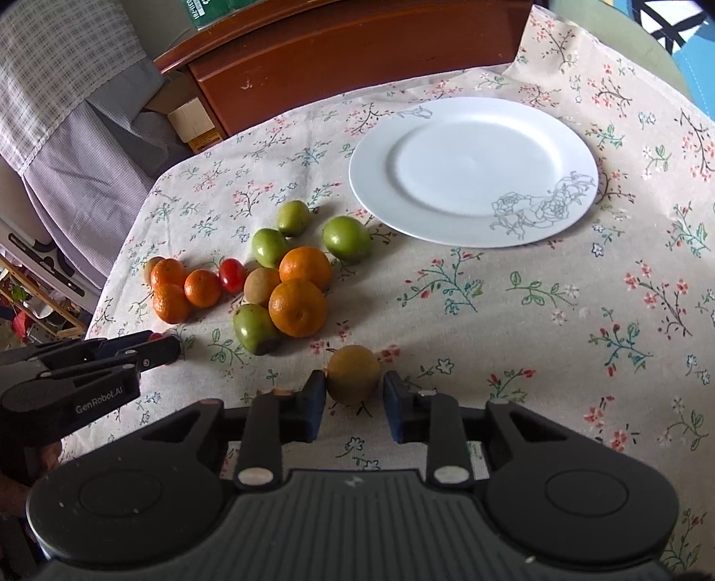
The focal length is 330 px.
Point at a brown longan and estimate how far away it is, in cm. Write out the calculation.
Pixel: (353, 373)
Endpoints: (353, 345), (355, 404)
Size in the image = sqrt((355 - 353)^2 + (404 - 345)^2) = 59 px
True size ≈ 2.7 cm
Depth = focal length * true size / size in the image = 330 * 2.7 / 59 = 15.1 cm
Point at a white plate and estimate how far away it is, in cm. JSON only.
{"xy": [559, 134], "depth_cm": 22.3}
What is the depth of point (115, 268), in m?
0.326
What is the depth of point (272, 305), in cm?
18.9
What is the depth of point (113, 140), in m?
0.420
